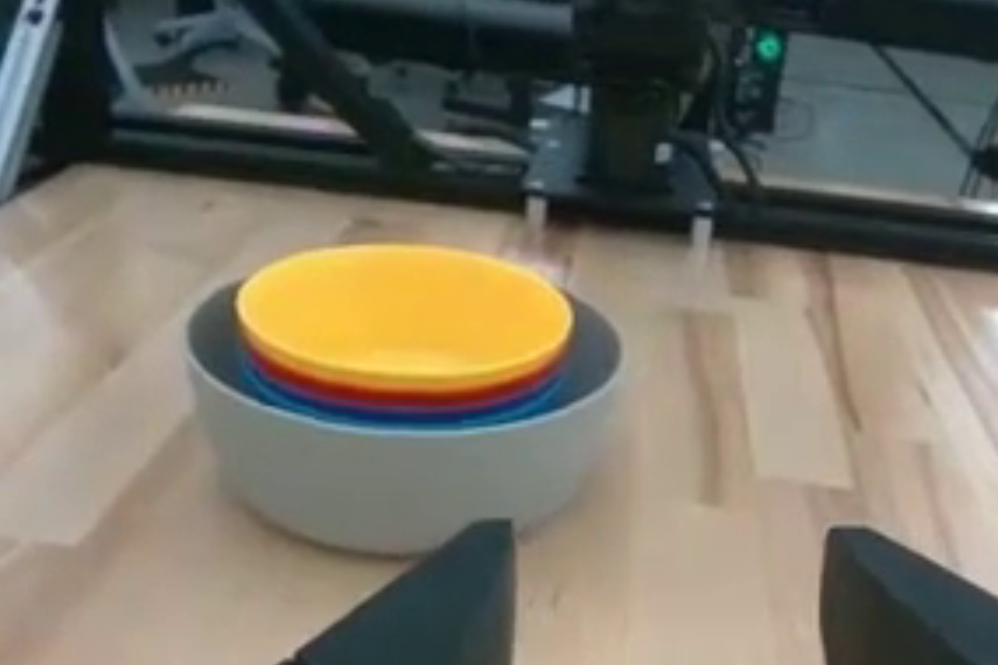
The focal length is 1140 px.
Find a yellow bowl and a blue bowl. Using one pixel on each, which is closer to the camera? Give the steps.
Yellow bowl: at (379, 316), depth ≈ 43.6 cm
Blue bowl: at (288, 400), depth ≈ 36.4 cm
Comparison: 36.4 < 43.6
Closer to the camera: blue bowl
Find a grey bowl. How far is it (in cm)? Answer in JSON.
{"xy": [372, 488], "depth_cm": 35.9}
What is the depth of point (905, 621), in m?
0.09
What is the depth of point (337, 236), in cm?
66.9
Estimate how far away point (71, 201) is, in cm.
68.0
